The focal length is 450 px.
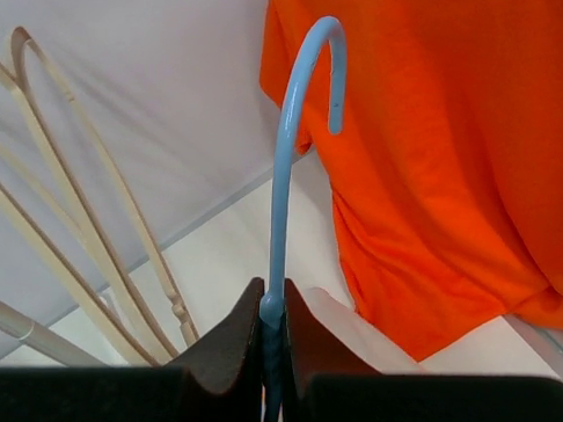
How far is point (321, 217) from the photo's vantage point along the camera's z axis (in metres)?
0.67

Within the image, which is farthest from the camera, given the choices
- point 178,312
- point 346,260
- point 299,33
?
point 178,312

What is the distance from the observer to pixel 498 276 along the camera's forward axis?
0.54m

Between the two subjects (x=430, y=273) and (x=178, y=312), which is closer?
(x=430, y=273)

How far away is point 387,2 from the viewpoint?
16.17 inches

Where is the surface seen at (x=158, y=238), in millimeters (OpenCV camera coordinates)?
(-209, 47, 766)

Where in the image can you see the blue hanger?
[291, 126]

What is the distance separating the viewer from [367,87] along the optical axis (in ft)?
1.57

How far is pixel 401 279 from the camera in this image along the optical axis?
1.893 feet

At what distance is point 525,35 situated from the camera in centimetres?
33.0

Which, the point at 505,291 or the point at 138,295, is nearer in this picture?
the point at 505,291

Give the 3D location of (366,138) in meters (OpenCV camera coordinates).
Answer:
(0.100, -0.084, 0.536)

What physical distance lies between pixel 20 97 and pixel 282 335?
0.54 meters

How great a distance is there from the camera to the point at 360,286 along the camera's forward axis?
0.59 meters

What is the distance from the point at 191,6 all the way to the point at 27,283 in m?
0.48

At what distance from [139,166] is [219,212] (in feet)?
0.54

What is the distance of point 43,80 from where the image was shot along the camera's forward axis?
0.52 meters

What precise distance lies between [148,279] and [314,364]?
2.302 feet
